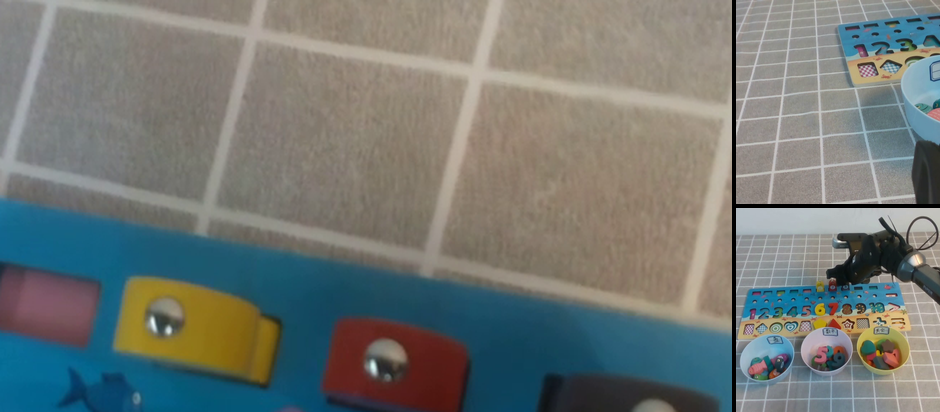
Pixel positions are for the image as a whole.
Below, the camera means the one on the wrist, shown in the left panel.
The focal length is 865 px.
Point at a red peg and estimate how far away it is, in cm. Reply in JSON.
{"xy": [395, 368], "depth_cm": 13.6}
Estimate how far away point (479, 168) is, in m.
0.172
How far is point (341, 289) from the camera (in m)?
0.168
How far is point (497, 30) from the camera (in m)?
0.176
